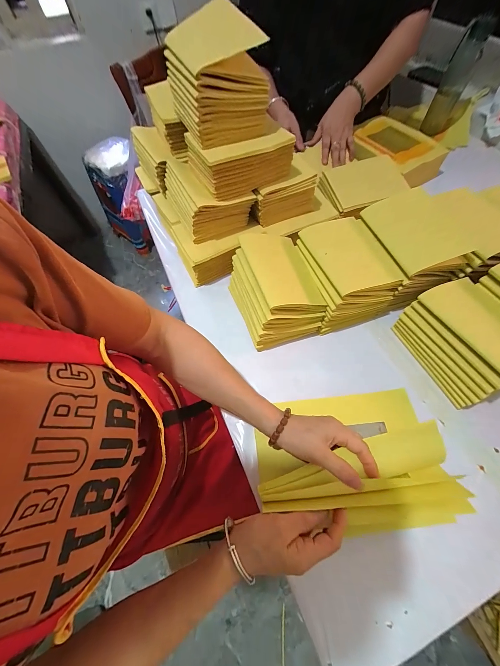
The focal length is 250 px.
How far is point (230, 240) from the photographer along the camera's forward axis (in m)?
0.497

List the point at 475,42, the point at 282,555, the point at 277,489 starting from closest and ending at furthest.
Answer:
the point at 282,555 < the point at 277,489 < the point at 475,42

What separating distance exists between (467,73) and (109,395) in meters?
1.157

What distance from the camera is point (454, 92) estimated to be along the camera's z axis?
2.419ft

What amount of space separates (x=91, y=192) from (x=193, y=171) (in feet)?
5.602

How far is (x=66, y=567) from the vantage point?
0.156m

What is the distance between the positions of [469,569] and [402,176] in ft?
2.484

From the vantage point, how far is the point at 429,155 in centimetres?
63.3

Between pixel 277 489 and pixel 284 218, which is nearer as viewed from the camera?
pixel 277 489

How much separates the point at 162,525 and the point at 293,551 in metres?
0.248

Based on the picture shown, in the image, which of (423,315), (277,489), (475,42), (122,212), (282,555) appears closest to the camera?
(282,555)

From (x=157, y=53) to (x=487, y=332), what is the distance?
1.376m

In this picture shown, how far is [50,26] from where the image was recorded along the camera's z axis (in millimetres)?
1203

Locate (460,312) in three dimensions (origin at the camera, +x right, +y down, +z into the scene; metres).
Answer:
(0.323, -0.031, 0.389)

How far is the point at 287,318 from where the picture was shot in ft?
1.317

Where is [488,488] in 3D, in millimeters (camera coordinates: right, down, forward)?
(324, 212, 345)

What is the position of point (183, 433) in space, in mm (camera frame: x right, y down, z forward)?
(-117, 176, 446)

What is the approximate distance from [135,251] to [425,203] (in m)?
1.917

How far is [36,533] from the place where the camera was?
5.78 inches

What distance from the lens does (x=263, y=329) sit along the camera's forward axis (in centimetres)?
40.6

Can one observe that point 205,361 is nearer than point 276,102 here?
Yes

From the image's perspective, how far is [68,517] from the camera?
16.1 cm

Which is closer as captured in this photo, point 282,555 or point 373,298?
point 282,555
